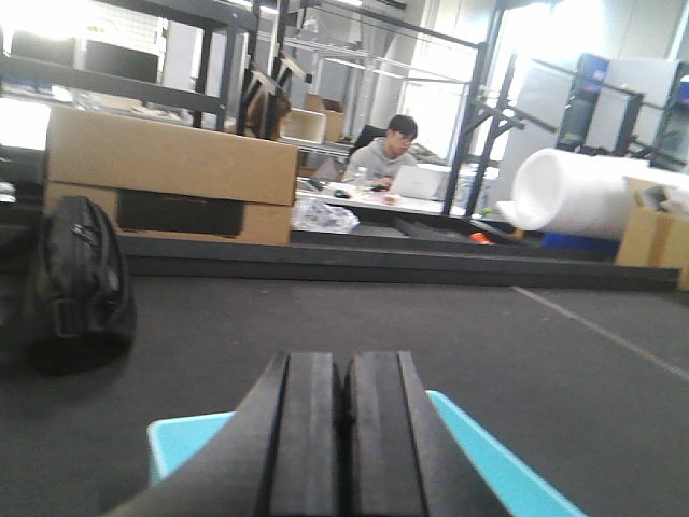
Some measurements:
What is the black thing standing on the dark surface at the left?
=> It looks like a black bag or backpack.
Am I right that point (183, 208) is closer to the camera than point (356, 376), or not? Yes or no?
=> no
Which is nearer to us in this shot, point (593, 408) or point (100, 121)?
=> point (593, 408)
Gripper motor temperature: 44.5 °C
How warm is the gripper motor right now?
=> 44.5 °C
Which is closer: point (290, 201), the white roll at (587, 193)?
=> point (290, 201)
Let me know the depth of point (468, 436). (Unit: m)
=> 0.569 m
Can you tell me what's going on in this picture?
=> A gripper reaches over a dark surface with a light-blue object on it, while people sit in a workspace behind, among cardboard boxes, dark metal frames and a big white roll.
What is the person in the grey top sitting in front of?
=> A white desk with a laptop
